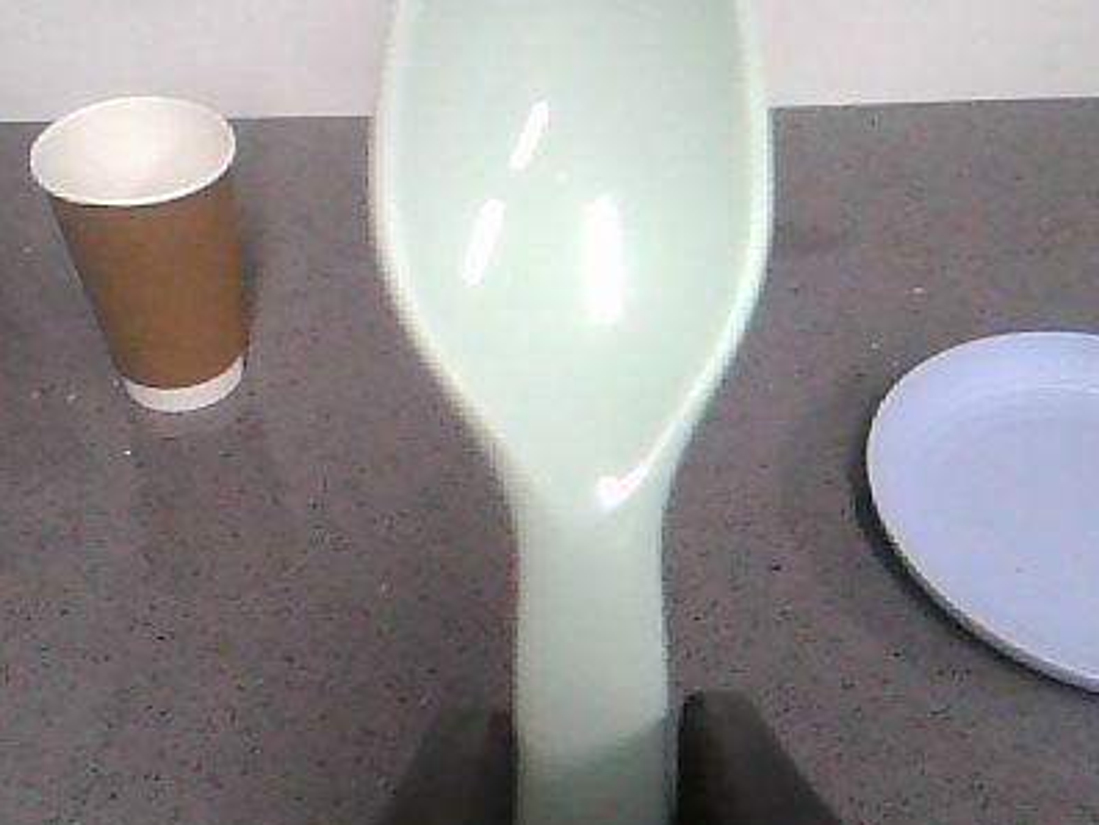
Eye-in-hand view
Q1. Whats the length of the cup at (134, 170)
A1. I make the cup at (134, 170) about 14.5 centimeters.

Q2. To grasp the cup at (134, 170), what opening width is needed?
A2. 7.1 centimeters, roughly.

Q3. Of the cup at (134, 170) and the spoon at (571, 134), which one is farther from the camera?
A3. The more distant is the cup.

